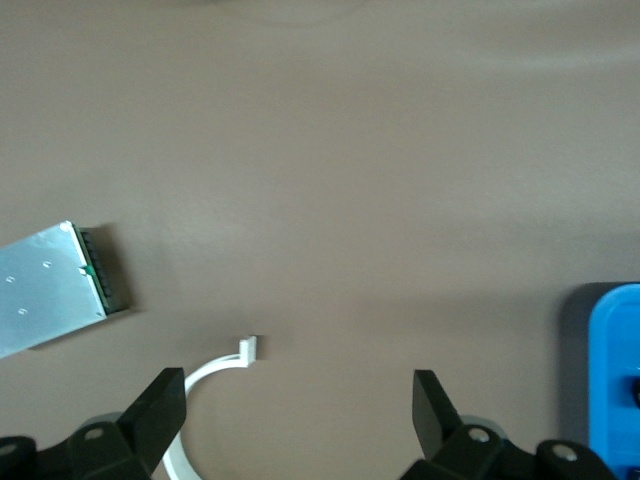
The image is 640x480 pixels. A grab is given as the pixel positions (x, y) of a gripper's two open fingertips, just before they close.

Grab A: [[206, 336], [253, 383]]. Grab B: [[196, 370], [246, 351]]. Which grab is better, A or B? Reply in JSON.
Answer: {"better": "A", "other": "finger_hits_object"}

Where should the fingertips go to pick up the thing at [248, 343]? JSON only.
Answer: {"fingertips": [[218, 345], [238, 374]]}

